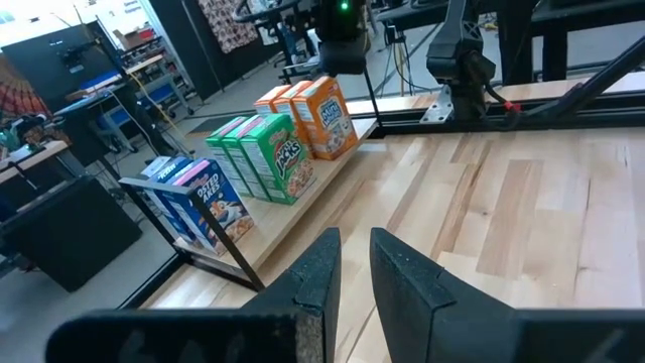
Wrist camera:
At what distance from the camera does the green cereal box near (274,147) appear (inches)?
Depth: 18.6 in.
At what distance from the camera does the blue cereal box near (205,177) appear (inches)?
Depth: 17.1 in.
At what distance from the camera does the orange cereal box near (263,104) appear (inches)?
Depth: 23.3 in.
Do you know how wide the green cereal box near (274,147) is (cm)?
Just about 8.1 cm.
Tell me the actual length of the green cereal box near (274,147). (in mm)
It's 143 mm long.
